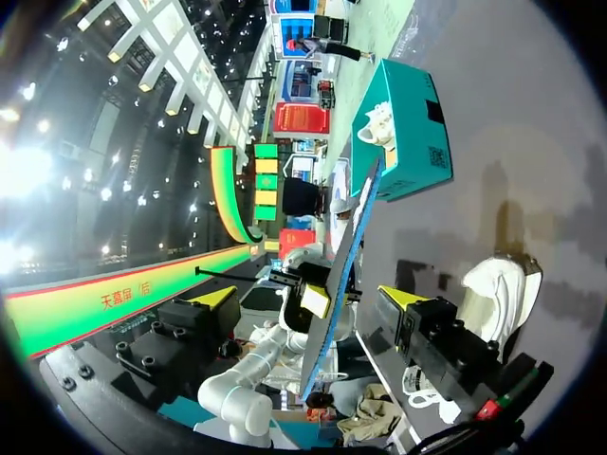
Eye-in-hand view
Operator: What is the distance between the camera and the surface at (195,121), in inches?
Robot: Somewhere near 221.4 inches.
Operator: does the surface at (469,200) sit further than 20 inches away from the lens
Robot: no
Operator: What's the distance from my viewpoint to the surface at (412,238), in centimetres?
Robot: Roughly 50.2 centimetres from the viewpoint.
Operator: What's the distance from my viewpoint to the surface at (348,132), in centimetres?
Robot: Somewhere near 469.4 centimetres.
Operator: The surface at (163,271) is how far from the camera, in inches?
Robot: The surface at (163,271) sits about 197.6 inches away.
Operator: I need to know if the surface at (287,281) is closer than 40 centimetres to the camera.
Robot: yes
